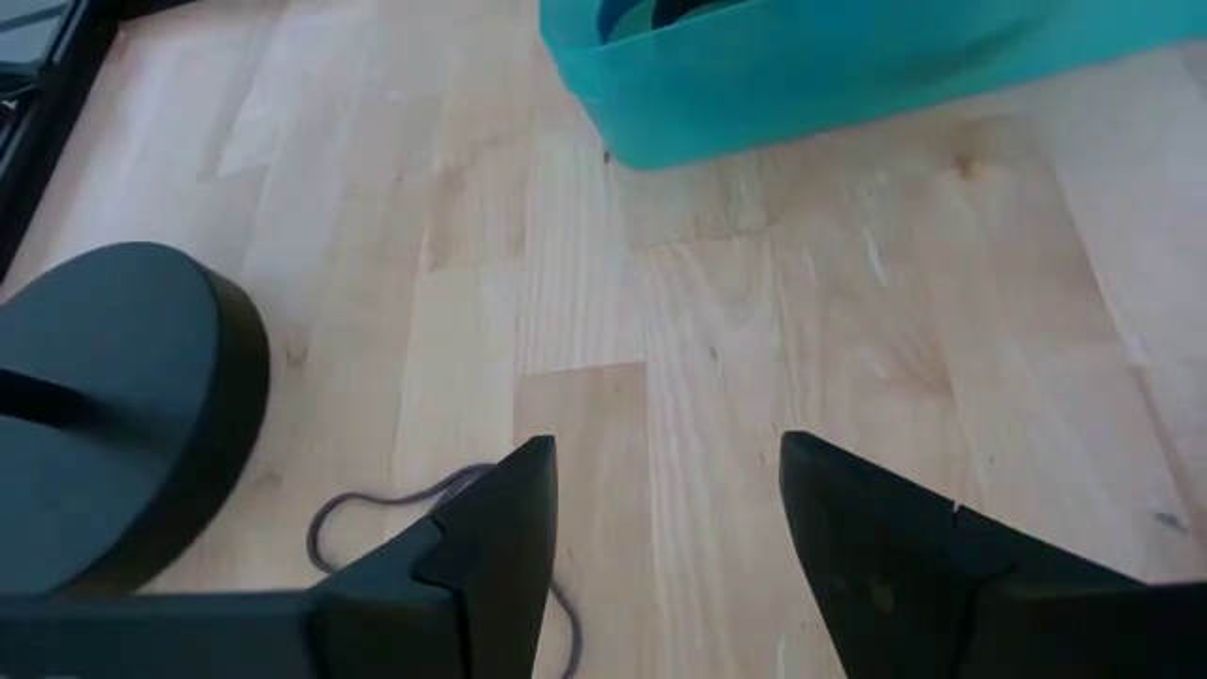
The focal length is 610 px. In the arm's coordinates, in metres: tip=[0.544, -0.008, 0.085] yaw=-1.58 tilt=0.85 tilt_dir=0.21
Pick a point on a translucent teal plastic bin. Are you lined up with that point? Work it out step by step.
Translucent teal plastic bin: pixel (764, 72)
Going straight down, the gripper lands at: (709, 535)
Gap right in the picture ≈ 0.032 m
Gap up in the picture ≈ 0.133 m
Picture right, in the arm's axes = (cos(yaw), sin(yaw)) = (cos(-1.58), sin(-1.58)) = (-0.009, -1.000)
Picture up, in the arm's axes = (-sin(yaw), cos(yaw)) = (1.000, -0.009)
Move = gap right × picture right + gap up × picture up = 0.032 × (-0.009, -1.000) + 0.133 × (1.000, -0.009) = (0.133, -0.033) m
Target = tip + move = (0.544, -0.008) + (0.133, -0.033) = (0.677, -0.041) m
Distance to move = √(0.133² + (-0.033)²) = 0.137 m
Lined up (within 0.02 m)? 0.137 ≥ 0.02, so no
